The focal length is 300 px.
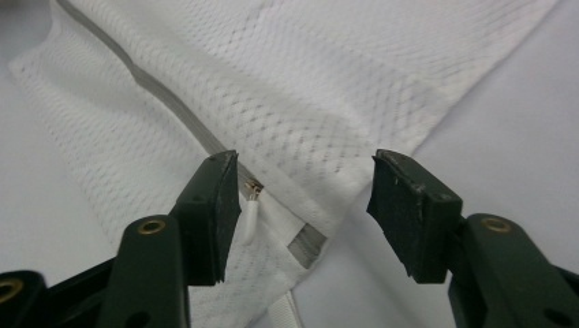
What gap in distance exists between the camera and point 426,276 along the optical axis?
0.077 metres

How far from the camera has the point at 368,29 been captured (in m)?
0.176

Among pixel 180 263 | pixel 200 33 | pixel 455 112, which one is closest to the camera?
pixel 180 263

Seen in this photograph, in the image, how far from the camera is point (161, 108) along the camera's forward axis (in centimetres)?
18.2

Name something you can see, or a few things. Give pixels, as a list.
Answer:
- mesh bag (307,89)

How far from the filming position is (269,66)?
182 mm

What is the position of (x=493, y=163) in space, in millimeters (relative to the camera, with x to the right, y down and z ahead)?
(90, -1, 128)

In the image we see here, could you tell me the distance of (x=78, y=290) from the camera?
0.064m

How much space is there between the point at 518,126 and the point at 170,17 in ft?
0.777

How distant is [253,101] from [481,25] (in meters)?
0.129

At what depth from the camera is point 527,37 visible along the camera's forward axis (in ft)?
0.488

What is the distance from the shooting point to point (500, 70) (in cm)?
14.5

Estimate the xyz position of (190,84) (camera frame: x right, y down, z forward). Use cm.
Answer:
(-5.4, -4.4, 16.3)

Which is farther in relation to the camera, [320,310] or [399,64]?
[399,64]

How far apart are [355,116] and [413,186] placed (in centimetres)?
7.9

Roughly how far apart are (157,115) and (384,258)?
15.1 cm

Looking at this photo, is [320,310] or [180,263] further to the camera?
[320,310]

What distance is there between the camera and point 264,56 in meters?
0.186
